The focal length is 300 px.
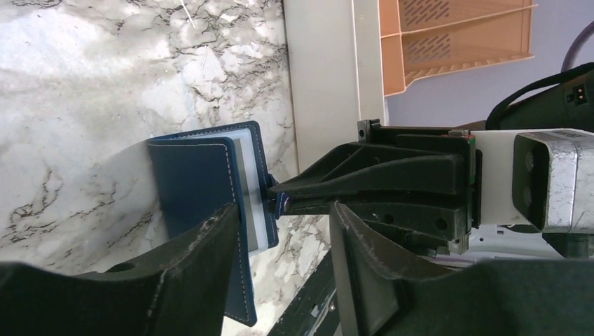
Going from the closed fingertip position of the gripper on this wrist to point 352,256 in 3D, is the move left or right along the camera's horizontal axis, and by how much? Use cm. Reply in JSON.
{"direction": "right", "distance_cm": 2.3}

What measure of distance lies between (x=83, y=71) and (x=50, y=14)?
0.092ft

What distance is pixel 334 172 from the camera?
0.708 feet

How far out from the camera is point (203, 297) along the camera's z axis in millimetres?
88

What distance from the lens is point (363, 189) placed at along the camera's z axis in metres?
0.20

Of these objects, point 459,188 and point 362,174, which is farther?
point 362,174

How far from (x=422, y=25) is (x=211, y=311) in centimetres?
70.5

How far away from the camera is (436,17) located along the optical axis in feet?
2.03

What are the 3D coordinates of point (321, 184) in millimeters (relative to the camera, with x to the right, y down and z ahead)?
(14, 9, 201)

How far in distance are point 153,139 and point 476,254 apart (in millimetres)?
460

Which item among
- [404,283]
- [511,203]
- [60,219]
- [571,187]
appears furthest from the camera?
[511,203]

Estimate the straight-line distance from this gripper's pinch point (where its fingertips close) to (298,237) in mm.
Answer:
218

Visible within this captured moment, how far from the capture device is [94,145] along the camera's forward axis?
165mm

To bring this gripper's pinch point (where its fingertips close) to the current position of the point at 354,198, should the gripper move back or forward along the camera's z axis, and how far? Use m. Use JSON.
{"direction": "forward", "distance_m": 0.052}

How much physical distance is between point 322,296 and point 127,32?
36.9cm

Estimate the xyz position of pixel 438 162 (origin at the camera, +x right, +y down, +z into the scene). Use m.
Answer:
(0.078, -0.005, 0.170)

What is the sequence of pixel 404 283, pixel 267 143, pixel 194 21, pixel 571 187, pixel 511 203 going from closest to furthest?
pixel 404 283, pixel 571 187, pixel 511 203, pixel 194 21, pixel 267 143

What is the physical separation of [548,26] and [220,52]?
2.167 feet

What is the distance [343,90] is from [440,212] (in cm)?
17.0

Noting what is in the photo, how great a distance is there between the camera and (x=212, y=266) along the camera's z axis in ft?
0.32

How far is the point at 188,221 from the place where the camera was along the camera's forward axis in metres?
0.19

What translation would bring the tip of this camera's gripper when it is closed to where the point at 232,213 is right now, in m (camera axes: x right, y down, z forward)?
(-0.021, -0.001, -0.021)

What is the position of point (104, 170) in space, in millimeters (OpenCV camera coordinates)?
(-110, -1, 169)

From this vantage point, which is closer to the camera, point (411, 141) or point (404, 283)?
point (404, 283)

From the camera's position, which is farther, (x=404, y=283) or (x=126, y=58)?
(x=126, y=58)

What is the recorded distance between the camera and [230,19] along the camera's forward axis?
258mm

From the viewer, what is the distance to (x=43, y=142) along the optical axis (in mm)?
145
